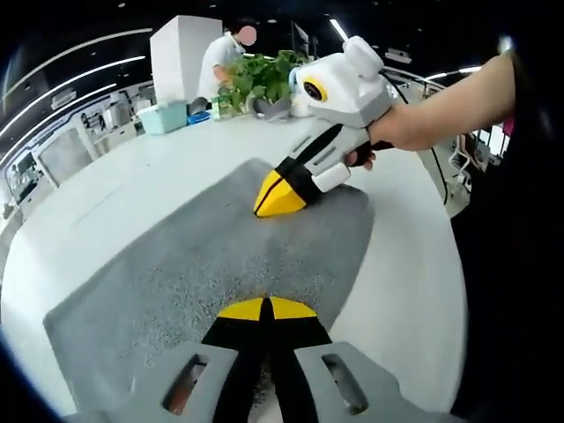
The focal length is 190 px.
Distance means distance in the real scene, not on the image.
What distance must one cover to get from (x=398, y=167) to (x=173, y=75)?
3556mm

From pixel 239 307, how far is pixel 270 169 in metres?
0.22

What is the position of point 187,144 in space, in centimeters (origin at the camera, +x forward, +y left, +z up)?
(44.8, 23.5, 19.1)

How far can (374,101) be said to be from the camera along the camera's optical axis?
121 mm

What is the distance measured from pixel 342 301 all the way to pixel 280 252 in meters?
0.07

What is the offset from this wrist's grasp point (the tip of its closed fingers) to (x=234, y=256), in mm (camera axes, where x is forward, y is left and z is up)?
(31, 30, 15)

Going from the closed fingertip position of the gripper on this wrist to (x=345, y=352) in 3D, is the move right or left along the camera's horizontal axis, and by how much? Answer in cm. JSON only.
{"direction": "right", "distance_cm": 3.0}

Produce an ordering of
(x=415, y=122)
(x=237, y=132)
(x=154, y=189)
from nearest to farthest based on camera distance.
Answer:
1. (x=415, y=122)
2. (x=154, y=189)
3. (x=237, y=132)

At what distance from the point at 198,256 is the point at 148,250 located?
0.208 ft

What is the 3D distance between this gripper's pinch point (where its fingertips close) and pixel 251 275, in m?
0.02

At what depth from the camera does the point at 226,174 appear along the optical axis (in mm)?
278

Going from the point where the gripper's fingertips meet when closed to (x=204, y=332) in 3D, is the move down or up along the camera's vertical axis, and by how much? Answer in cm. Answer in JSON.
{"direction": "down", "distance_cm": 2.8}

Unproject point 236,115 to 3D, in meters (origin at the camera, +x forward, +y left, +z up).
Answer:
(0.690, 0.152, 0.406)

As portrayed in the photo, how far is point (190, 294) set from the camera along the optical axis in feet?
0.40

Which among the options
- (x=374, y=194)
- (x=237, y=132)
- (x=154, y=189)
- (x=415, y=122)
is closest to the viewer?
(x=415, y=122)

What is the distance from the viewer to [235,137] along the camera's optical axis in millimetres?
441

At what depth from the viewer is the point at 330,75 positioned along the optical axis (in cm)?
11.2

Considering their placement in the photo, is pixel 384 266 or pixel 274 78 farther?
pixel 274 78

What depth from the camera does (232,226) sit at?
0.18 m

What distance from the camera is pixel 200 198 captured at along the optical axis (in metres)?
0.23

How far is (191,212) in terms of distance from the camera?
8.06 inches

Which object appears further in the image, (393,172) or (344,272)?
(393,172)

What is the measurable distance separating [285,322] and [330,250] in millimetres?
94

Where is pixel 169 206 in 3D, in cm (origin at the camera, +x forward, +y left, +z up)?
(22.1, 13.7, 1.0)

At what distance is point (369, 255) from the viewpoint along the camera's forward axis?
15.2cm
